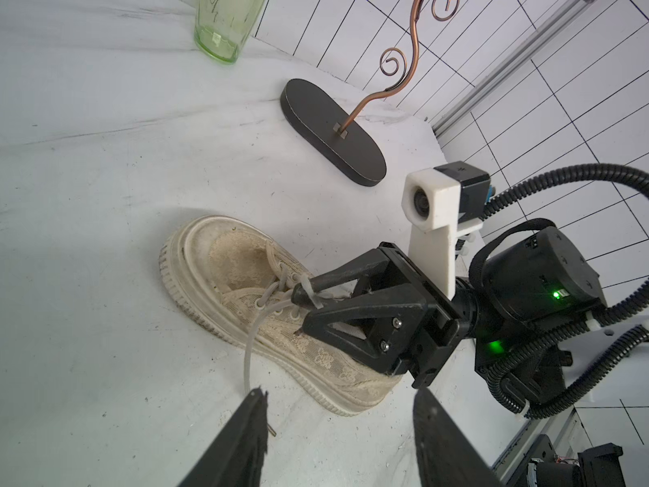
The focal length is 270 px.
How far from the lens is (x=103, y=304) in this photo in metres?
0.212

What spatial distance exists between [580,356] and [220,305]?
0.288m

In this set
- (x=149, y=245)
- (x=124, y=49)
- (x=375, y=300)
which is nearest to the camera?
(x=375, y=300)

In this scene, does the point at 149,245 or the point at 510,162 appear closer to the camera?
the point at 149,245

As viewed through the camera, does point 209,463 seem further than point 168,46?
No

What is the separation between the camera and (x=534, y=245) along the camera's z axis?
19.7 centimetres

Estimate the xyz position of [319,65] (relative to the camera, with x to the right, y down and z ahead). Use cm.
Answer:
(-0.9, -35.0, 57.4)

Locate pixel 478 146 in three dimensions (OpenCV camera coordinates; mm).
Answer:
(437, -257, 766)

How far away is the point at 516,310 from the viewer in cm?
20.5

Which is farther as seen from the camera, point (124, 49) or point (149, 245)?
point (124, 49)

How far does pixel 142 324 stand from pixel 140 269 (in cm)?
4.4

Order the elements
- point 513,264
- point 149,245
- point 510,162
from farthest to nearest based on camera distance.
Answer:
point 510,162
point 149,245
point 513,264

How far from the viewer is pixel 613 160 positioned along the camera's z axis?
55.1 cm

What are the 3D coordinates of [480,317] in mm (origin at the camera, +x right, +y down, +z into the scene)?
(131, 58, 225)

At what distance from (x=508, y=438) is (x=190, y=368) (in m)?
0.505

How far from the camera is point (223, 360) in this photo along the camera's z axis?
244 mm

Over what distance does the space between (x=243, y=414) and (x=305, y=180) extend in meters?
0.347

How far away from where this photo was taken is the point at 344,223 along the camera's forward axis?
1.347 ft

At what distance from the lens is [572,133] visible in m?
0.605

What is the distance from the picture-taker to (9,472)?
15.9cm

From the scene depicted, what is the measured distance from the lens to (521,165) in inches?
26.92

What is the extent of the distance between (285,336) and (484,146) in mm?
776

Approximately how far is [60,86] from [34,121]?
0.046m
